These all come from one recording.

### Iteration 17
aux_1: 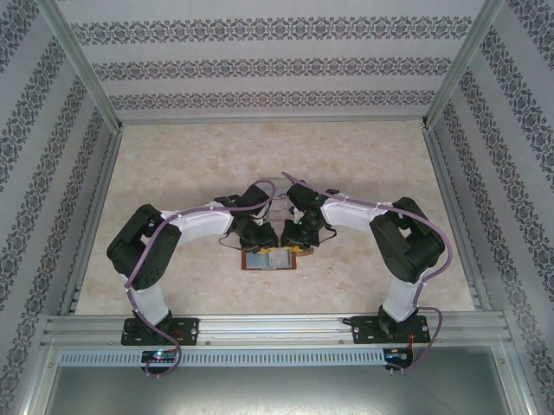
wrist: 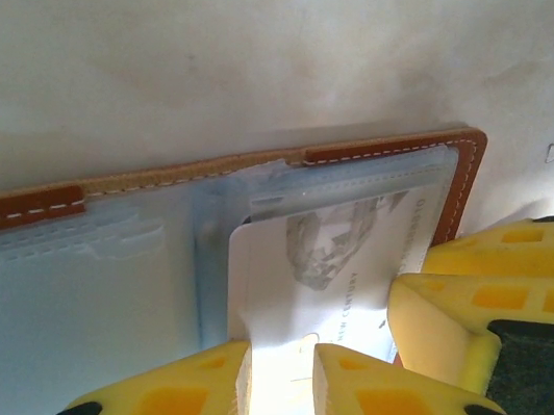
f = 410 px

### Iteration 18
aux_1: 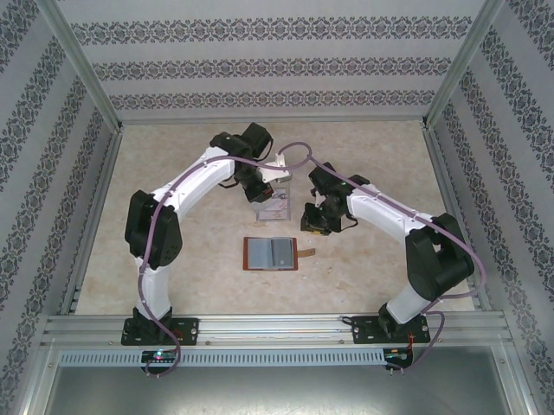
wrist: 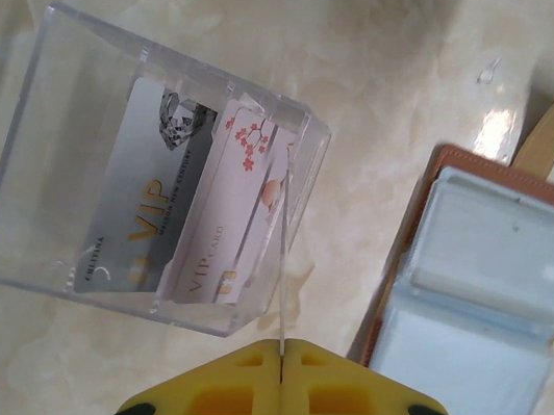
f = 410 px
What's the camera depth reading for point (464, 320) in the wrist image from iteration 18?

0.216m.

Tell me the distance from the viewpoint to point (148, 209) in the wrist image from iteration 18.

0.167m.

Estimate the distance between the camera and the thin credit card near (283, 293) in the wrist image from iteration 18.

0.219m.

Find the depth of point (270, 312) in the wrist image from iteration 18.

0.220m.

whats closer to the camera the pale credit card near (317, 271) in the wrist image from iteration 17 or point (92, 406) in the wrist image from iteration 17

Point (92, 406) in the wrist image from iteration 17.

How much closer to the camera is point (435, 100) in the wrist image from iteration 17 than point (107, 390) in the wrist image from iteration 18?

0.119m.

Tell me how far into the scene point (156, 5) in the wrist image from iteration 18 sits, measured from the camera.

0.202m.

